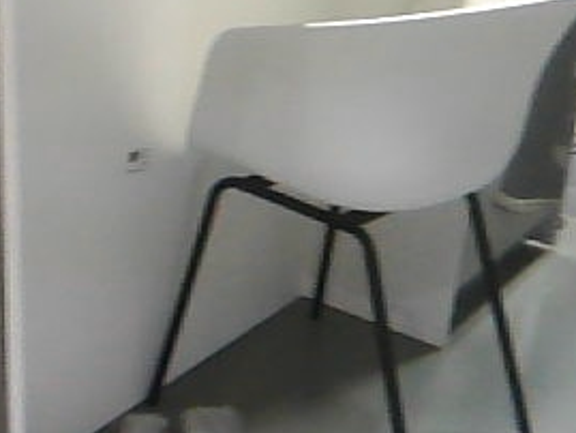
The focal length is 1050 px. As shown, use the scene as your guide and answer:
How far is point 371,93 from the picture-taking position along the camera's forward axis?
1.404m

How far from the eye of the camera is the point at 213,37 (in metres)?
1.641

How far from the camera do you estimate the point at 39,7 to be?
129.5 cm

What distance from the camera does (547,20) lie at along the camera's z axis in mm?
1417

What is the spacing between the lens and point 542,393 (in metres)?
2.002

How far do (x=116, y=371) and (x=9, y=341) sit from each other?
0.747 meters

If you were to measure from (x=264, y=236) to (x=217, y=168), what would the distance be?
28.9cm

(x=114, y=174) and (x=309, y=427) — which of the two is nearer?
(x=114, y=174)

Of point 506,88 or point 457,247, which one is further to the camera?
point 457,247

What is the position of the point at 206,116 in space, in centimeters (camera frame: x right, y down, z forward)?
(-12.2, -15.0, 158.3)

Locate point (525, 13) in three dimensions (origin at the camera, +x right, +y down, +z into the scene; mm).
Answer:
(296, -255, 1372)

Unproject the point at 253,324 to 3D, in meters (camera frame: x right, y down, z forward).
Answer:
(-0.069, 0.215, 2.104)

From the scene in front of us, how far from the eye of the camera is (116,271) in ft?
5.345

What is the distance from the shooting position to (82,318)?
1.593 m

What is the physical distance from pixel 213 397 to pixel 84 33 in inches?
30.08

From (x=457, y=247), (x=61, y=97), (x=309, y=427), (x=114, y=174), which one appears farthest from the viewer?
(x=457, y=247)

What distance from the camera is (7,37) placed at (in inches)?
34.68

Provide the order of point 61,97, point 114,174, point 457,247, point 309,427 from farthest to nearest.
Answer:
point 457,247, point 309,427, point 114,174, point 61,97

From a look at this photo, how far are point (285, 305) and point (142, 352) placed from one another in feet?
1.629

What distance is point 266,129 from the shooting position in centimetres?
152.0

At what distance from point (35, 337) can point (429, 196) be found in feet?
1.969

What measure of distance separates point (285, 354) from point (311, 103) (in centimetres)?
72.8
